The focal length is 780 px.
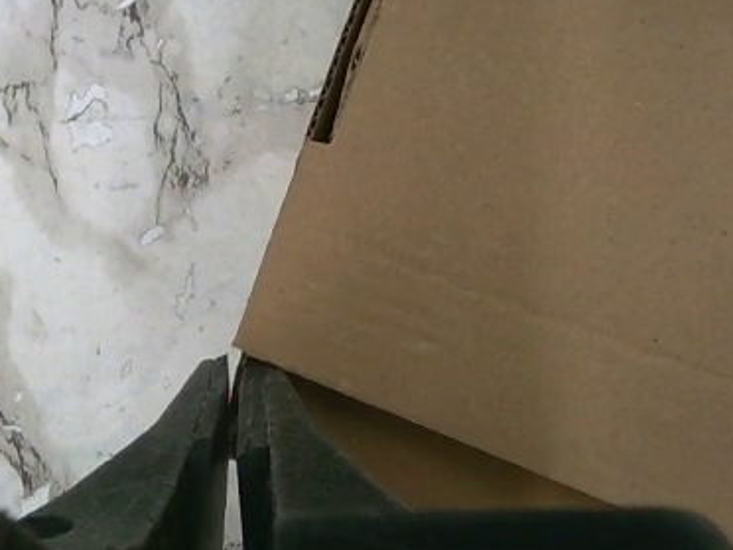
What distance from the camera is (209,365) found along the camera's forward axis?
0.140 metres

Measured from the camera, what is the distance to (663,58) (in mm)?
128

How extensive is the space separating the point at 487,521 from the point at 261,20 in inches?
6.02

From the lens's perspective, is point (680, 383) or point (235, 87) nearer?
point (680, 383)

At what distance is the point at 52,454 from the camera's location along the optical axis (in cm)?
18.0

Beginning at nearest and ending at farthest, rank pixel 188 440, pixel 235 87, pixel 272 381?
pixel 188 440, pixel 272 381, pixel 235 87

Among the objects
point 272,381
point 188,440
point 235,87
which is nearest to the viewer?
point 188,440

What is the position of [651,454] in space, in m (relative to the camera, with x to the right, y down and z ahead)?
(0.045, 0.029, 0.130)

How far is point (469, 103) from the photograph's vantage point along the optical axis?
0.132 m

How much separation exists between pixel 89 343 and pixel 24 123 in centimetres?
5.5

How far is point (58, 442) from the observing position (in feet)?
0.588

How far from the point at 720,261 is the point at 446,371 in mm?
46

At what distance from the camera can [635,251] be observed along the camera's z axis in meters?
0.129

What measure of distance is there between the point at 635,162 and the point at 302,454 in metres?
0.073

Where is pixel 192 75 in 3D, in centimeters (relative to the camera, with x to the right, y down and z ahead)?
(-3.9, -4.5, 17.2)

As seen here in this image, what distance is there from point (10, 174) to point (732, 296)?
0.505 feet

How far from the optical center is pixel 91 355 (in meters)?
0.177

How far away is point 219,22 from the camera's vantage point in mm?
171

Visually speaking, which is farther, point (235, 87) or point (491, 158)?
point (235, 87)

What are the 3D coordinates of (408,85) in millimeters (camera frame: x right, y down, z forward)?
(7, -32, 134)

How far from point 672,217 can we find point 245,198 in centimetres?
8.7

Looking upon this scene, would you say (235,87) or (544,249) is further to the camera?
(235,87)

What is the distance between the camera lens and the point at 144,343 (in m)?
0.176
